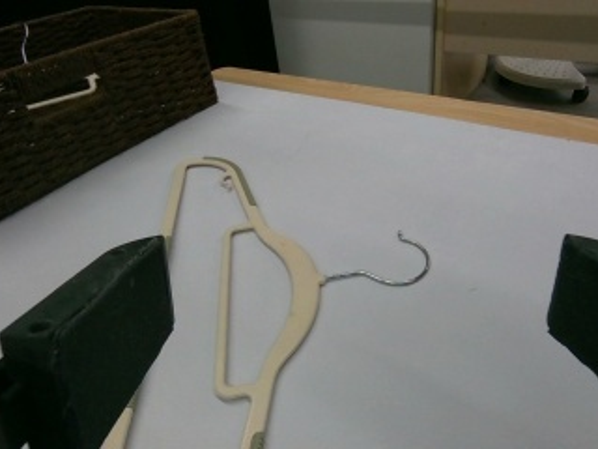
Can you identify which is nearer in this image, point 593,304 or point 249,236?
point 593,304

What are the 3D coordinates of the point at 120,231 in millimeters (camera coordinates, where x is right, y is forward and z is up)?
(-161, 376, -6)

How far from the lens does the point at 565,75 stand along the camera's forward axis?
61.47 inches

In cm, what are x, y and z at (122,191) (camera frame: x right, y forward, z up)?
(-18.1, 42.7, 3.4)

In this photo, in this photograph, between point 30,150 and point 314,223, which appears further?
point 30,150

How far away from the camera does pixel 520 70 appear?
1.653 meters

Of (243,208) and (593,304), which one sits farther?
(243,208)

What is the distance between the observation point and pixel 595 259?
0.076 m

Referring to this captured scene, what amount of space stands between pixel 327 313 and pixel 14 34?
61.9 cm

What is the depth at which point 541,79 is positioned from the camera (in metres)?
1.590

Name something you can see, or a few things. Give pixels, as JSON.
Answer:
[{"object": "flat hanger", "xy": [273, 272]}]

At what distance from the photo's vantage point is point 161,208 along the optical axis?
1.288 feet

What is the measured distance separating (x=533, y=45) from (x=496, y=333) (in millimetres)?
1345

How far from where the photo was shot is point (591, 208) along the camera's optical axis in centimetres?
29.8

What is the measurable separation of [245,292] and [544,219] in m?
0.231

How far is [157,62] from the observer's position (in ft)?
1.614

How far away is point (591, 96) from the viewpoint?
5.263 ft

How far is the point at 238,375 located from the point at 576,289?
20.1 centimetres
